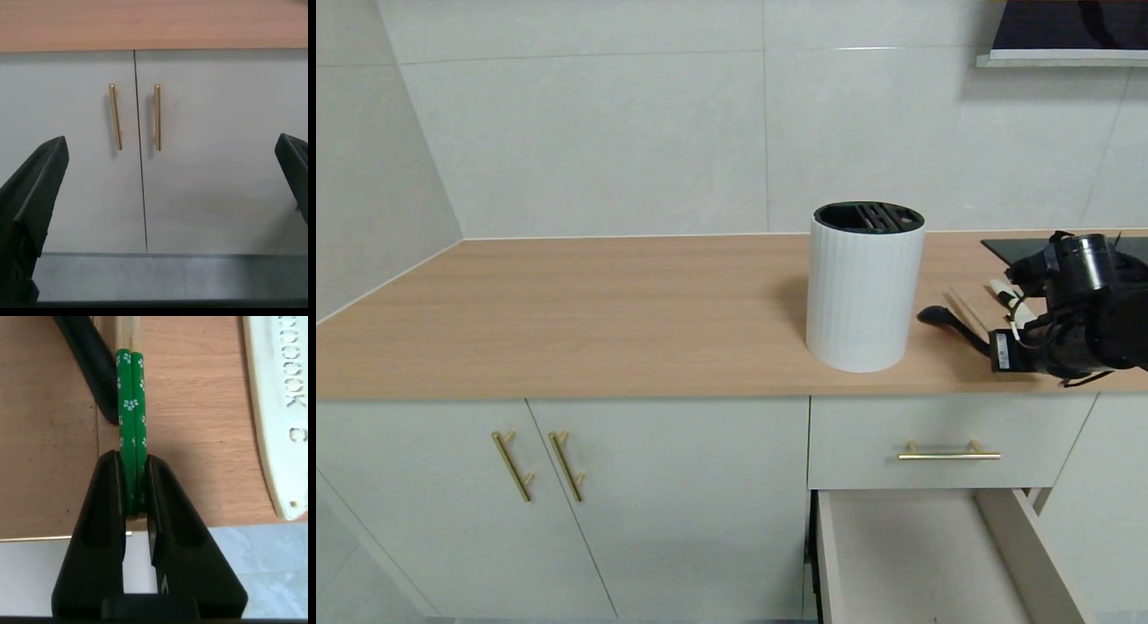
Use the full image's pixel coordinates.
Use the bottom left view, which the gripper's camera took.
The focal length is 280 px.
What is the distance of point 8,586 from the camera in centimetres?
48.4

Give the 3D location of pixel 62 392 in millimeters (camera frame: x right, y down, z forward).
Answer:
(-55, -46, 160)

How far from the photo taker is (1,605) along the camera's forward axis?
47.7cm

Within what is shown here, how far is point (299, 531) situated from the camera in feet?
3.366

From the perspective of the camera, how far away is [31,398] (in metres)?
0.156

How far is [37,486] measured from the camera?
0.150m

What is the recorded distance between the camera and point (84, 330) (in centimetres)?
15.4

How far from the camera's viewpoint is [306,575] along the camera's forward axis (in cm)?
100.9

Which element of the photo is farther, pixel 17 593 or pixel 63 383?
pixel 17 593

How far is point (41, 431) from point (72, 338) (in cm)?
5.6

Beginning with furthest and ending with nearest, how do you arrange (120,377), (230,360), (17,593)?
(17,593), (230,360), (120,377)

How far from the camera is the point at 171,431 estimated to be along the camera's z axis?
16.8 cm

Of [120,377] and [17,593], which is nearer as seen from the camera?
[120,377]

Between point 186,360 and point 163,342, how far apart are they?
0.74 inches

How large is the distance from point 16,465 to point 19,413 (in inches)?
1.22

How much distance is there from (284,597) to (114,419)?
3.406 feet

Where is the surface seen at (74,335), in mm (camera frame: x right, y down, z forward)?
(-46, -77, 154)

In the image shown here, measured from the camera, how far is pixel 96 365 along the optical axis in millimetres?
153

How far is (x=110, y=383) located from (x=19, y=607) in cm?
50.2

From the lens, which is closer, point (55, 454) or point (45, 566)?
point (55, 454)

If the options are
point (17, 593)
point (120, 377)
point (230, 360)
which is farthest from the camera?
point (17, 593)

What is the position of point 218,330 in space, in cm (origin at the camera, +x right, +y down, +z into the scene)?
(4.0, -8.8, 18.4)

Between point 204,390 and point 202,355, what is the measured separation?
0.023m
